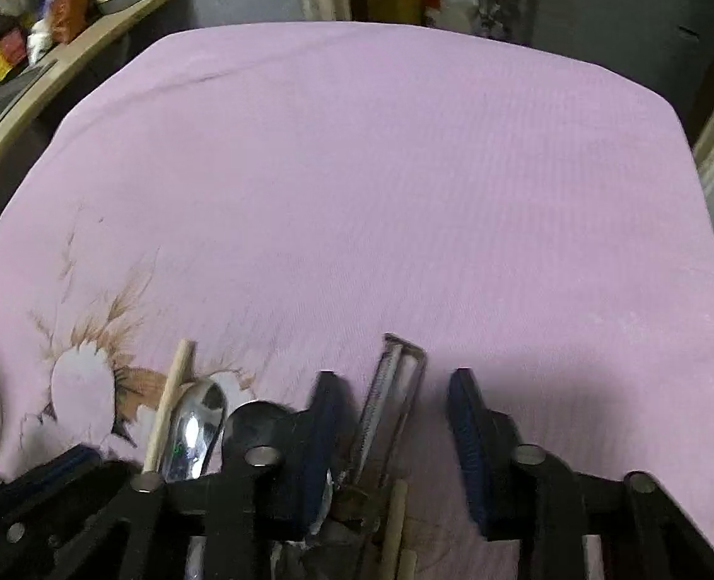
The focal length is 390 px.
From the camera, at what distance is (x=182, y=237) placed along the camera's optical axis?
0.152m

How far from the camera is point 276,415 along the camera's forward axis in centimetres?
10.9

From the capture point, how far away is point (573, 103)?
0.559 ft

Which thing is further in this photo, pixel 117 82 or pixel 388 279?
pixel 117 82

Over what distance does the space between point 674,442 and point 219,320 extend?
0.551 feet

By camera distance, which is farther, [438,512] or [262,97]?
[262,97]

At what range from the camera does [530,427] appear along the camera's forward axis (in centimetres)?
10.5

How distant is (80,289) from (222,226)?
0.258 ft

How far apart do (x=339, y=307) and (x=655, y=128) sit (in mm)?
205

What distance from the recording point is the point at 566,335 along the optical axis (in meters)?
0.116

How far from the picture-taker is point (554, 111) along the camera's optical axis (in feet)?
0.549

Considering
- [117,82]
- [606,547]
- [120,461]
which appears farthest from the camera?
[117,82]

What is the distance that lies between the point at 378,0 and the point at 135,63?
119.8 cm

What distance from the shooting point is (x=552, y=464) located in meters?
0.070

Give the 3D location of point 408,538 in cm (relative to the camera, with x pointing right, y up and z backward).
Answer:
(1.3, -7.1, -9.4)

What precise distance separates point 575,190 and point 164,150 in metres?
0.203

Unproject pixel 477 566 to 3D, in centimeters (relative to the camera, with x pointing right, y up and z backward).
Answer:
(3.3, -8.0, -8.7)

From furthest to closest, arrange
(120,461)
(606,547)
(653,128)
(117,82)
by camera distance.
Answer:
(117,82) > (653,128) > (120,461) > (606,547)

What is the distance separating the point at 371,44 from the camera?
0.207 metres

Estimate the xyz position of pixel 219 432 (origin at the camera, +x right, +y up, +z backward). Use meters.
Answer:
(-0.045, -0.046, -0.114)

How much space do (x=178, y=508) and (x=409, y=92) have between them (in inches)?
7.74

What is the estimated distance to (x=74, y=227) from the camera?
6.53 inches

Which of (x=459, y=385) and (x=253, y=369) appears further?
(x=253, y=369)
